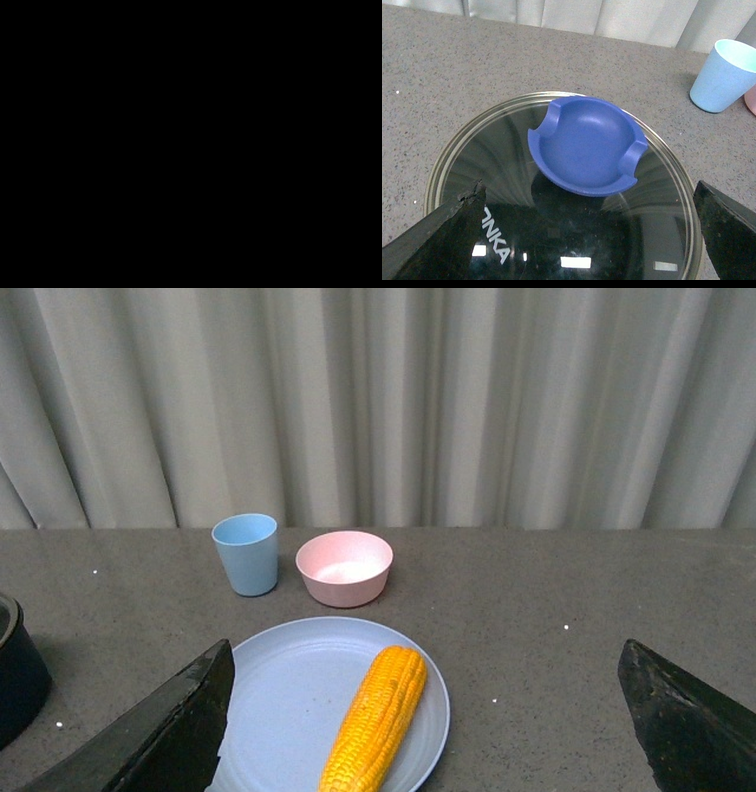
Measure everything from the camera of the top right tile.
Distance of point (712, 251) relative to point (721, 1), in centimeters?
49.5 cm.
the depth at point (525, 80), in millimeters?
347 mm.
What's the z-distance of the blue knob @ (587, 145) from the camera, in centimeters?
13.8 cm.
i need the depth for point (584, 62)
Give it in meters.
0.402 m.
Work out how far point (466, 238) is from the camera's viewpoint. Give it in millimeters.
84 mm.
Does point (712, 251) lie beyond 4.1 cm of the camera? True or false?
True.
